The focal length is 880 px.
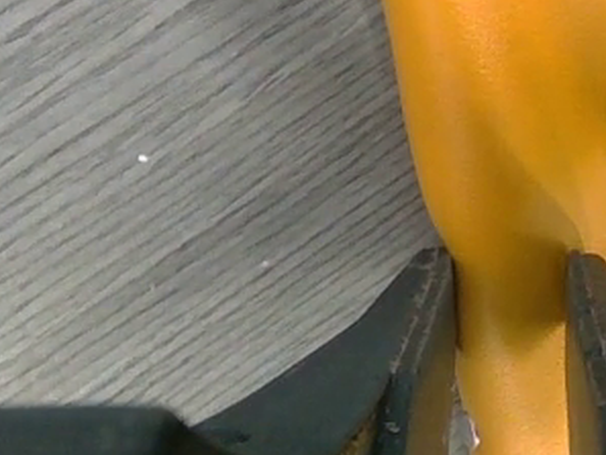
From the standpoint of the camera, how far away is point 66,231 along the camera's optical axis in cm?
14.9

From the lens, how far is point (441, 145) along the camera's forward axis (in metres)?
0.14

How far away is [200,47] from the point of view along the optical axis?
0.14 meters

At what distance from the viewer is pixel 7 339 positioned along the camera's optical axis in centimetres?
15.3

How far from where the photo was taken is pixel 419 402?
0.10 m

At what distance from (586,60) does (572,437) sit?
62mm

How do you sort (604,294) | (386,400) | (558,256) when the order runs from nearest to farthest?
1. (386,400)
2. (604,294)
3. (558,256)

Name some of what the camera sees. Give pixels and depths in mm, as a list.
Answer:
- card holder (553, 19): 129 mm

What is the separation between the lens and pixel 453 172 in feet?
0.45

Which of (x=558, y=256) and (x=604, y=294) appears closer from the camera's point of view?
(x=604, y=294)

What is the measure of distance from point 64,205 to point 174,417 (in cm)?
11.1

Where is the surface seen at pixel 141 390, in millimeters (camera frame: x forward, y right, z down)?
(157, -25, 26)

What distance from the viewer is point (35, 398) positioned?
0.509ft

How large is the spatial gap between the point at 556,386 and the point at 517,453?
1.4cm

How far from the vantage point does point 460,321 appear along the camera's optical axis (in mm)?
146

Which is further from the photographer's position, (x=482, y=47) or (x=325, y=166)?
(x=325, y=166)

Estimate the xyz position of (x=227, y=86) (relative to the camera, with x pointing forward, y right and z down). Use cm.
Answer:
(14.6, -1.1, -2.3)
